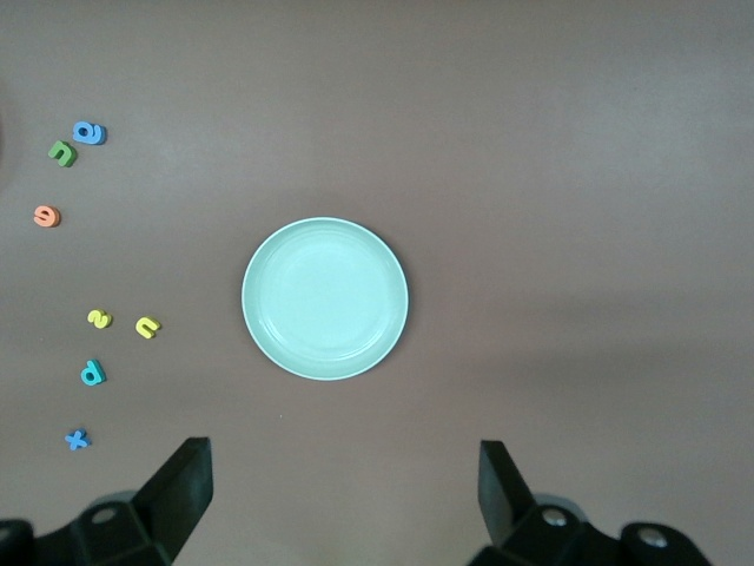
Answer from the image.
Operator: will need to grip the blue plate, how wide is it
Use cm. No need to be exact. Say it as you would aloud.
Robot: Twenty centimetres.
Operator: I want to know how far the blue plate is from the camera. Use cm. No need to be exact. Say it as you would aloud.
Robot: Fifty-six centimetres.
